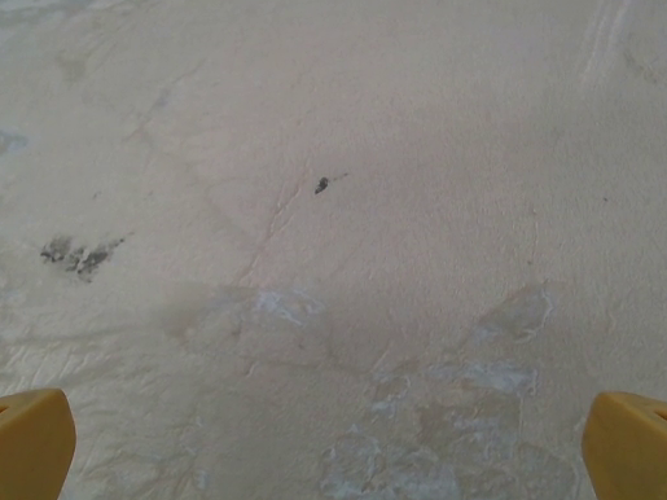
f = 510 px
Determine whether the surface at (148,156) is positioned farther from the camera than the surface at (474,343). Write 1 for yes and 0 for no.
1

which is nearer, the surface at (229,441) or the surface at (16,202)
The surface at (229,441).

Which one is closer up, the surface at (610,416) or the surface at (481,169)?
The surface at (610,416).

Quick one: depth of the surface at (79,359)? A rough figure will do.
17 centimetres.

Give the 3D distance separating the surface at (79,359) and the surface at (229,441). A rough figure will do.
6 centimetres.

